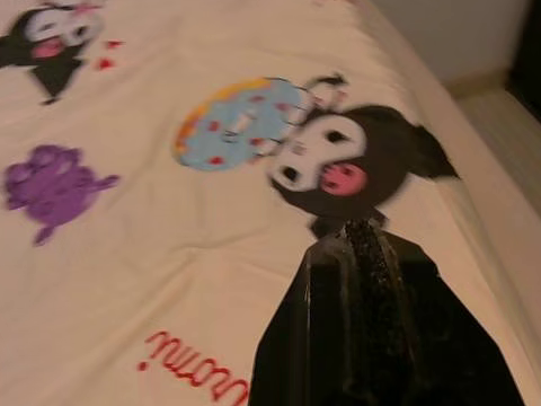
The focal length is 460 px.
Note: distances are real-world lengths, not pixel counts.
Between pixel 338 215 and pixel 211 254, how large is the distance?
11.3 centimetres

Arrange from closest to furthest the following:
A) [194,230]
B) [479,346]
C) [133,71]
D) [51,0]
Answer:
[479,346]
[194,230]
[133,71]
[51,0]

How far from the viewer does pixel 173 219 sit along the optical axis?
0.431 metres

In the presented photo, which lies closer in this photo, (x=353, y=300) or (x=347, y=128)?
(x=353, y=300)

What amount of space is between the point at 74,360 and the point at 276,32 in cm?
41.6

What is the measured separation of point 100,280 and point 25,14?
48.0cm

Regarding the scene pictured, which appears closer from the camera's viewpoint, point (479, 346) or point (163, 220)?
point (479, 346)

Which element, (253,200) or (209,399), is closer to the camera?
(209,399)

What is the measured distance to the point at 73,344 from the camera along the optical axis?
1.210 ft

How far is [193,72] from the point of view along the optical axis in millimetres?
558

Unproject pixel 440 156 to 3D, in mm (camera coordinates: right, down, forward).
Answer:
(153, -42, 409)

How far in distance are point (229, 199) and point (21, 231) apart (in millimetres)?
195

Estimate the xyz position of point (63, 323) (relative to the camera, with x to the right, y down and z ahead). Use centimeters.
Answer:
(-16.4, 9.6, 38.2)

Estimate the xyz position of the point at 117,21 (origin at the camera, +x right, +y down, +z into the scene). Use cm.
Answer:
(-20.5, -24.3, 64.4)

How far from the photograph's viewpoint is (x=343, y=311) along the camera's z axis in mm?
70

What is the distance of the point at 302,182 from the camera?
424mm

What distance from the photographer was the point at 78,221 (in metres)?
0.446

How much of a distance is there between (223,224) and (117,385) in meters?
0.150

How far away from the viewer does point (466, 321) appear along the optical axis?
71mm

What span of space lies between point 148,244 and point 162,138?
0.133 meters

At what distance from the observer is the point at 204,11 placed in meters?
0.631

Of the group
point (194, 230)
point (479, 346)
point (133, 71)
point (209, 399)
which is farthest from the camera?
point (133, 71)

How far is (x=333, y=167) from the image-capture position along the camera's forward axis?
1.394 feet
